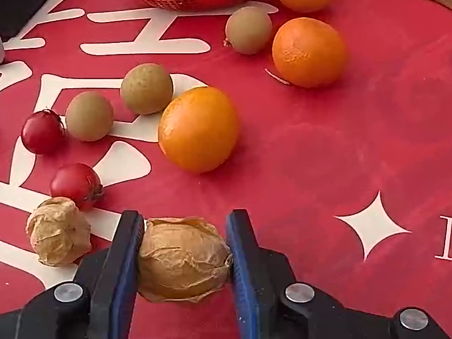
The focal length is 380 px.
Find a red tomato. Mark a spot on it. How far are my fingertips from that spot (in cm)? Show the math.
Where the fingertips would meet: pixel (187, 228), depth ≈ 12.9 cm
Red tomato: pixel (76, 181), depth ≈ 16.2 cm
Ahead = object depth - fingertip depth = 16.2 - 12.9 = 3.3 cm
Right of the fingertips ≈ -4.9 cm
Down from the fingertips ≈ -1.1 cm
Total distance = √(ahead² + right² + down²) = √(3.3² + (-4.9)² + (-1.1)²) = 6.0 cm
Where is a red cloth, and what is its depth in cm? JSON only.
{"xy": [441, 121], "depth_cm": 14.6}
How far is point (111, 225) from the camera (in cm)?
16.3
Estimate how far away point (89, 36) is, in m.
0.271
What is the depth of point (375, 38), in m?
0.189
